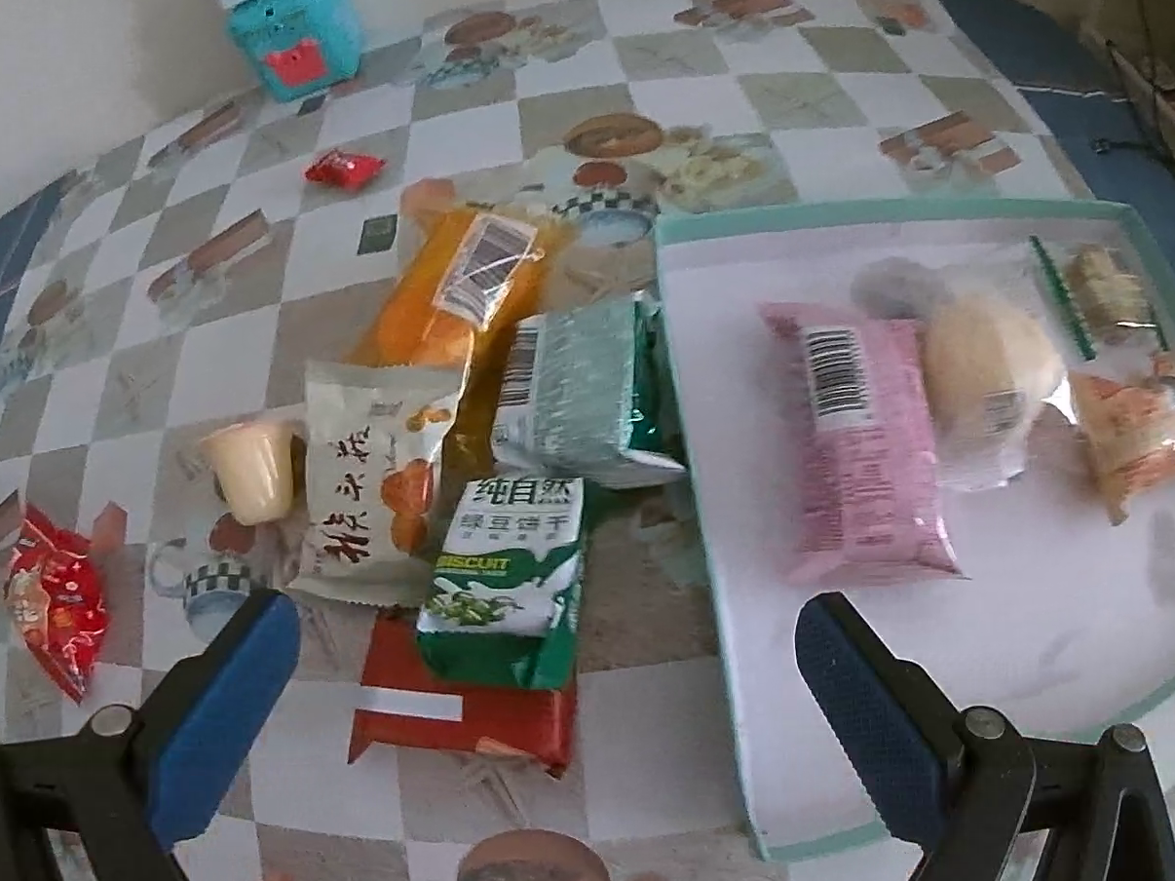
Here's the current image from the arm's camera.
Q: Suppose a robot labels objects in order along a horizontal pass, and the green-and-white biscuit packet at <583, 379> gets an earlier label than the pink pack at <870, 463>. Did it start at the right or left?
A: left
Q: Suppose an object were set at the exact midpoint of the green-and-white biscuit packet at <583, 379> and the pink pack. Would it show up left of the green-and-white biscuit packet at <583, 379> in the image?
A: no
